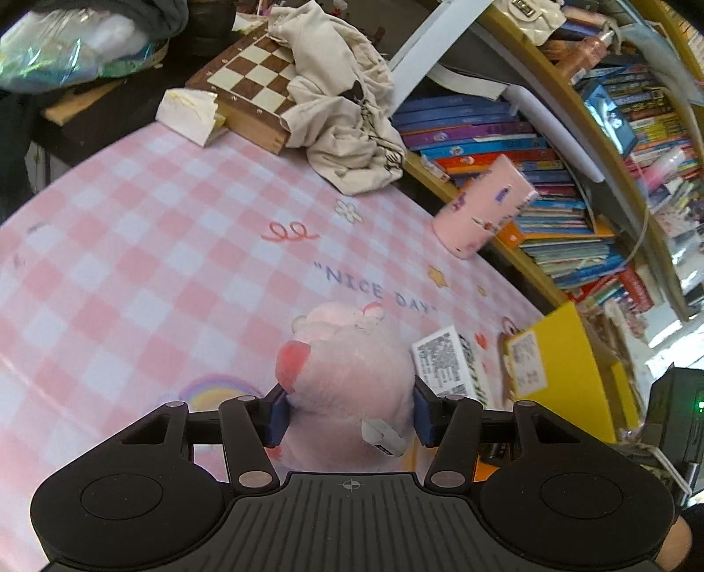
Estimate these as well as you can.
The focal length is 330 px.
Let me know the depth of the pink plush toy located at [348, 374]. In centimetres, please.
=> About 12.0 cm.
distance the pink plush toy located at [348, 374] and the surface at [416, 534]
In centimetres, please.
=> About 7.7 cm.
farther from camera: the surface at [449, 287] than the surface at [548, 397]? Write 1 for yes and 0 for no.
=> 1
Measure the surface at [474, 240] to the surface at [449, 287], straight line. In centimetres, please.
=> About 10.2 cm.
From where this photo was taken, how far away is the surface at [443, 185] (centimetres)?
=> About 53.1 cm.
